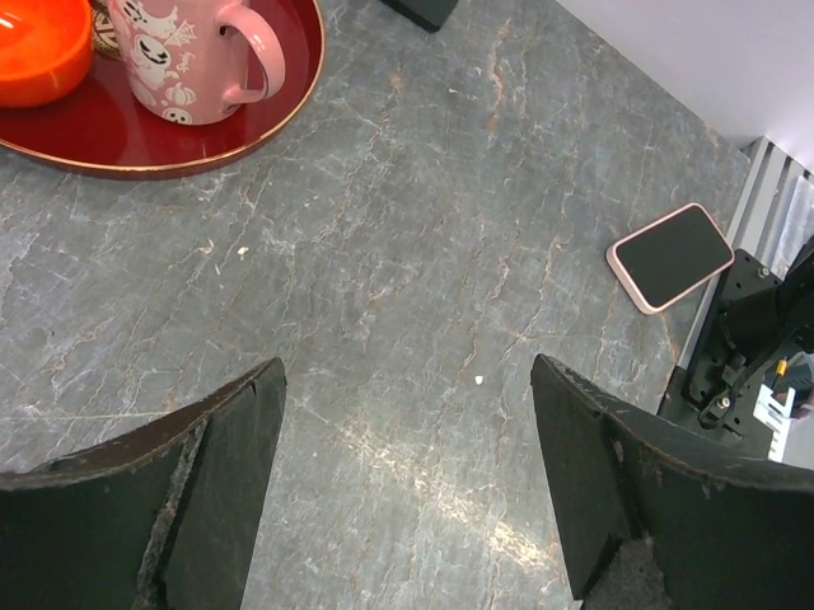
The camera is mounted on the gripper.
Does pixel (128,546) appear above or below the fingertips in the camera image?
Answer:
below
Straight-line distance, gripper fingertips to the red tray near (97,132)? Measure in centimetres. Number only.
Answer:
33.8
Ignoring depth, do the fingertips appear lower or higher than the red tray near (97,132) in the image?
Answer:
lower
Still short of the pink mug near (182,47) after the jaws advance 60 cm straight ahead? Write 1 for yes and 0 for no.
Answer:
0
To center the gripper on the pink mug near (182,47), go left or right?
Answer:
left
